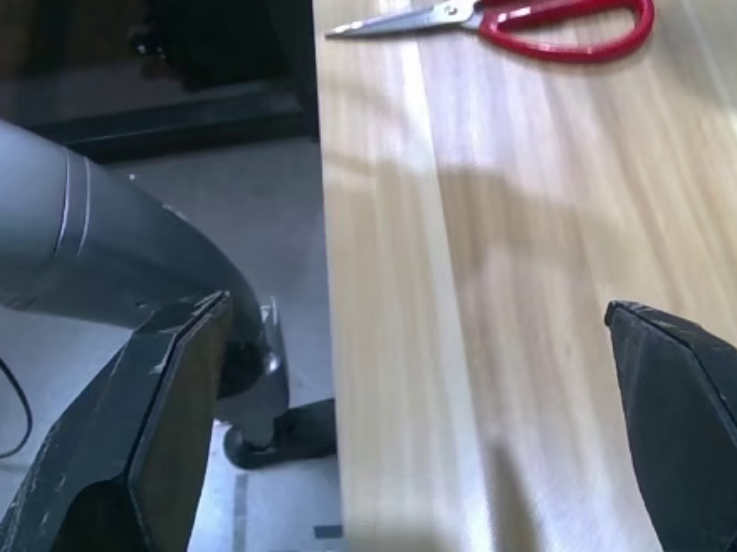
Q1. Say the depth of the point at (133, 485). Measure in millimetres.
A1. 79 millimetres

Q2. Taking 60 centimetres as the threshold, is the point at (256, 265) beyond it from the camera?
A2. yes

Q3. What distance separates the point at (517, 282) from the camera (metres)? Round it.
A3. 0.28 metres

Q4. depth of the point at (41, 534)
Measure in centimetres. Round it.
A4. 7 centimetres

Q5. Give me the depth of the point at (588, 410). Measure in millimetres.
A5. 254 millimetres

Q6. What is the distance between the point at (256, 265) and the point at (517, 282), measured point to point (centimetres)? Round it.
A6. 77 centimetres

